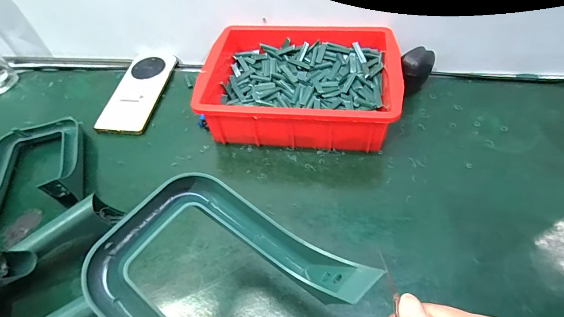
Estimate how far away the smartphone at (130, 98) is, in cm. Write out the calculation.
Opposite edges: (156, 53), (116, 132)
Actual size across the line of sight ≈ 13.8 cm
Size in the image = sqrt((156 - 116)^2 + (132 - 53)^2) = 89 px
Focal length ≈ 320 px
Distance from the camera = focal length * actual size / size in the image = 320 * 13.8 / 89 = 49.6 cm
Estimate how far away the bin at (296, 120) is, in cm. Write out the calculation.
Opposite edges: (197, 77), (405, 89)
Actual size across the line of sight ≈ 28.9 cm
Size in the image = sqrt((405 - 197)^2 + (89 - 77)^2) = 208 px
Distance from the camera = focal length * actual size / size in the image = 320 * 28.9 / 208 = 44.5 cm
